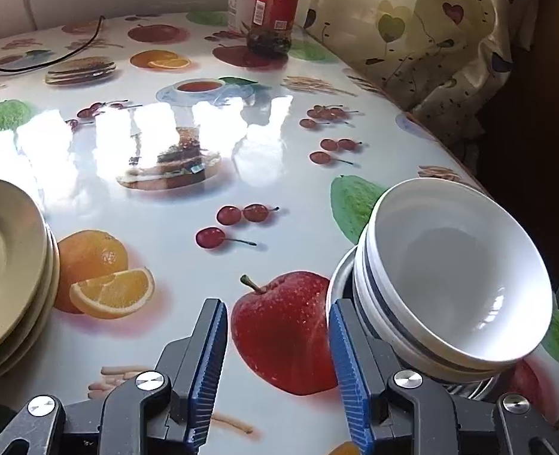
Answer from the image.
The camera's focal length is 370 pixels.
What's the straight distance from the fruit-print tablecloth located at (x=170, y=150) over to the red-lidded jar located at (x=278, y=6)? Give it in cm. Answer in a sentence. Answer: The distance from the fruit-print tablecloth located at (x=170, y=150) to the red-lidded jar located at (x=278, y=6) is 26.9 centimeters.
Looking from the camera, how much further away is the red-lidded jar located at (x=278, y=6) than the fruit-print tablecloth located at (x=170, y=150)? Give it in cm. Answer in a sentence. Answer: How much farther the red-lidded jar located at (x=278, y=6) is than the fruit-print tablecloth located at (x=170, y=150) from the camera: 11.8 centimeters.
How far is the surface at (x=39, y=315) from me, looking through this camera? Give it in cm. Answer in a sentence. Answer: The camera sees the surface at (x=39, y=315) at a depth of 17.2 centimeters.
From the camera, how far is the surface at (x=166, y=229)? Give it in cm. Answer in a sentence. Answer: Relative to the camera, the surface at (x=166, y=229) sits at a depth of 25.1 centimeters.
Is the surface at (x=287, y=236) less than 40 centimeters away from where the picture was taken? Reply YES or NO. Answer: YES
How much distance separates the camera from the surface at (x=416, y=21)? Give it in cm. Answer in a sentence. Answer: Looking through the camera, the surface at (x=416, y=21) is about 56.1 centimeters away.
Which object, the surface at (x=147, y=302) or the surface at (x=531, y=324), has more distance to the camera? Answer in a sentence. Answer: Between the surface at (x=531, y=324) and the surface at (x=147, y=302), the one that lies farther from the camera is the surface at (x=147, y=302).
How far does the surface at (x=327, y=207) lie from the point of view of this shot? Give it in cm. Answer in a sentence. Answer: From the viewpoint of this photo, the surface at (x=327, y=207) is 29.5 centimeters away.
